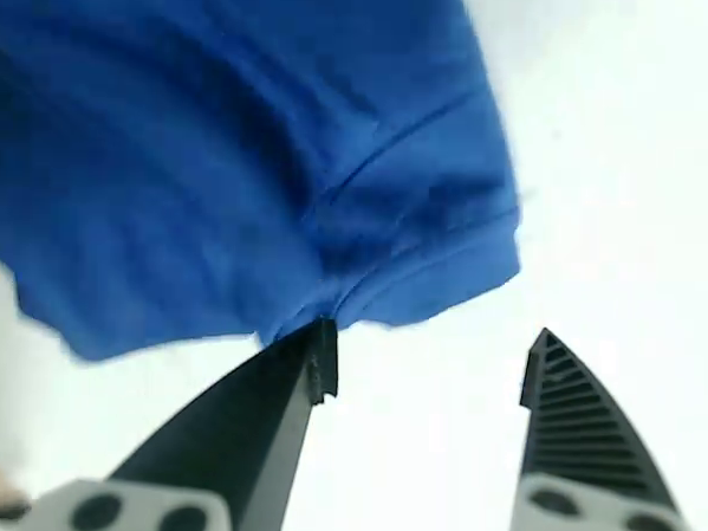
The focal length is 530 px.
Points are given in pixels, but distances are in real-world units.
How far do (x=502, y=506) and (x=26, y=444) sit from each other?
0.22 m

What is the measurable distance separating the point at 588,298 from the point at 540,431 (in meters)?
0.12

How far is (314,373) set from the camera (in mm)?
123

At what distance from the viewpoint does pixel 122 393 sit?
0.743 feet

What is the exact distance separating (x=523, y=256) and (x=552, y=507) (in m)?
0.13

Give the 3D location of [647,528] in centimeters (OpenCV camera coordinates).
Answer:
(3.9, 3.5, 7.0)

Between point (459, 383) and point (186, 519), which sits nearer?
point (186, 519)

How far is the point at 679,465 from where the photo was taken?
0.769 feet

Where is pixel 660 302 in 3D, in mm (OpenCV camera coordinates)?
(116, 14, 200)

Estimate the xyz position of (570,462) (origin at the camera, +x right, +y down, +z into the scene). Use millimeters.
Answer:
(34, 31, 85)

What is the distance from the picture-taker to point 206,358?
0.22m

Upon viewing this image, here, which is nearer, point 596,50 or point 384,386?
point 596,50

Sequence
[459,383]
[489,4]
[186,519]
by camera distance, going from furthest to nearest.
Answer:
[459,383], [489,4], [186,519]

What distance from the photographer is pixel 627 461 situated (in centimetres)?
8.5

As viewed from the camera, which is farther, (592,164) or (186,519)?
(592,164)

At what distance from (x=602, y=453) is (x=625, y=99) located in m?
0.13

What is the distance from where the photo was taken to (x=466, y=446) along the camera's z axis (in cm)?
23.4

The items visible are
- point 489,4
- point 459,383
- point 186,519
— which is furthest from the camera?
point 459,383

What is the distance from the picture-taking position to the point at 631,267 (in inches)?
7.65

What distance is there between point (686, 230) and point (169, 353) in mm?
200

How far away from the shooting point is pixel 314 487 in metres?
0.25

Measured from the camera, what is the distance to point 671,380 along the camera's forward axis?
21.5 centimetres

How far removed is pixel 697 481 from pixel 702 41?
7.49 inches
